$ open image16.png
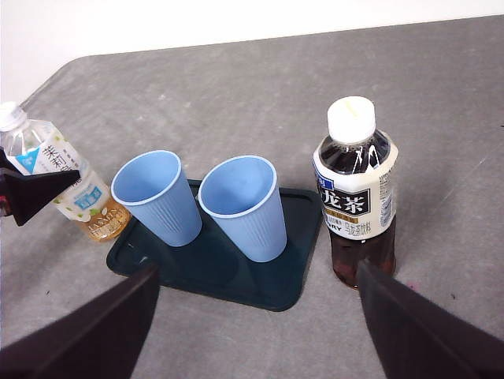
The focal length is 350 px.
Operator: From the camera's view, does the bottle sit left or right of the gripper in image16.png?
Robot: Right
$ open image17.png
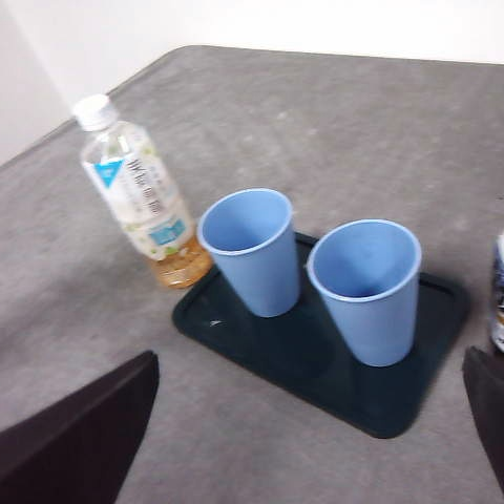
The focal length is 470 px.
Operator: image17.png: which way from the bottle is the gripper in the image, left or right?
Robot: Right
